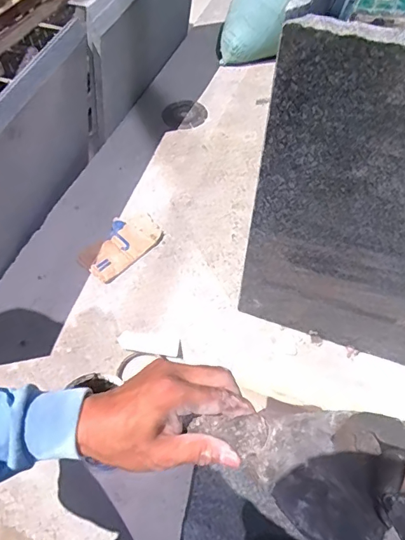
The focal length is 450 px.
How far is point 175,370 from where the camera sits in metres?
0.35

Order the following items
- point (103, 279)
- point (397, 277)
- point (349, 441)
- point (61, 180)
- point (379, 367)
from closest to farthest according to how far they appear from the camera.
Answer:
1. point (349, 441)
2. point (397, 277)
3. point (379, 367)
4. point (103, 279)
5. point (61, 180)

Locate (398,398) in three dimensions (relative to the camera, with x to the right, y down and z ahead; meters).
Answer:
(0.298, 0.196, 0.708)

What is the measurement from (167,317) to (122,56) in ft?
1.95

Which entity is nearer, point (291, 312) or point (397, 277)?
point (397, 277)

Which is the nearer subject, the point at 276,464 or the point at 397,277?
the point at 276,464

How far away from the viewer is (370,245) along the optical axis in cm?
54.8

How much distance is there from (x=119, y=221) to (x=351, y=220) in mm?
487

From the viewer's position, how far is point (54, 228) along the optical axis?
86.1 cm

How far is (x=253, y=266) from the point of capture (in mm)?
664

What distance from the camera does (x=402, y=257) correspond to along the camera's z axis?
0.54m

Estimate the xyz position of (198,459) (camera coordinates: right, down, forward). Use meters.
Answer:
(-0.004, 0.138, 0.332)

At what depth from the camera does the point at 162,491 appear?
622 mm

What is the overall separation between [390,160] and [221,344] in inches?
16.33

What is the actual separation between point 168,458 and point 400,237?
35.8 cm

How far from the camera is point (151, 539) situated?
0.59 meters

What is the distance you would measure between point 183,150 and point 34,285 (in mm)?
466

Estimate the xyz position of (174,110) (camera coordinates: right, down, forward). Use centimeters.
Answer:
(-7.2, -40.5, 113.7)

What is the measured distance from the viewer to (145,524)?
60.2 centimetres

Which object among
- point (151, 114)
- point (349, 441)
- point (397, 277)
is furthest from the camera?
point (151, 114)

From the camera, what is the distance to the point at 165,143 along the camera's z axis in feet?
3.45

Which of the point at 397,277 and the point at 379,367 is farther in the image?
the point at 379,367

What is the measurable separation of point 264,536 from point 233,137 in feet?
2.64
